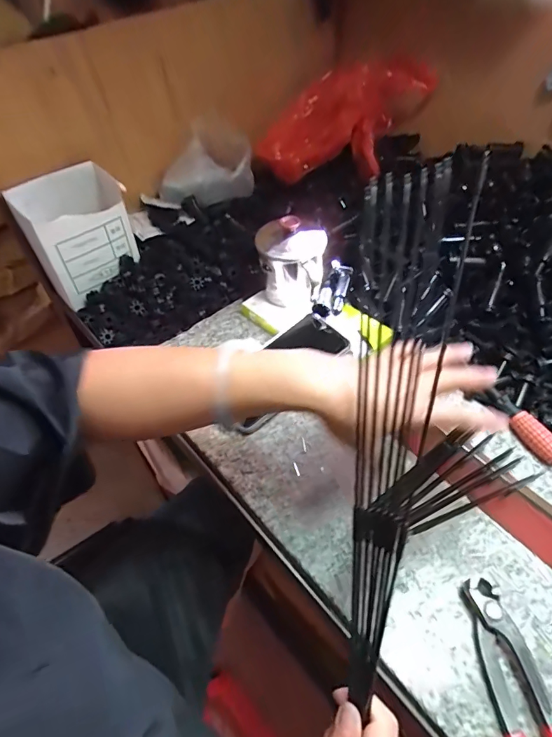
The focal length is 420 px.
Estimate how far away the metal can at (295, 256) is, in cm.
52.2
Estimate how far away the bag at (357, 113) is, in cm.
68.5
